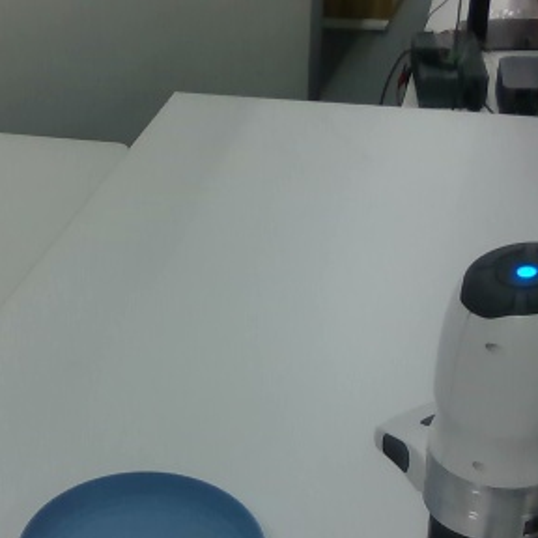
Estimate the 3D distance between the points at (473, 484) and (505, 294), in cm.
12.8
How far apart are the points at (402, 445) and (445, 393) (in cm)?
9.0
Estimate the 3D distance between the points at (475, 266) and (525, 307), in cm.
4.9
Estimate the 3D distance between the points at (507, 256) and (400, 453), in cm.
16.9
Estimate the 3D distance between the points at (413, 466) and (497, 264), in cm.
16.1
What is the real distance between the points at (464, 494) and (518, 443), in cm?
5.4
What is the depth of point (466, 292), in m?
0.661
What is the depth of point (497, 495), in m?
0.702
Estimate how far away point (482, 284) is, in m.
0.655
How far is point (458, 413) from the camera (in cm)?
68.4
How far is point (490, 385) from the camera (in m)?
0.657
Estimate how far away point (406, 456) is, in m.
0.773
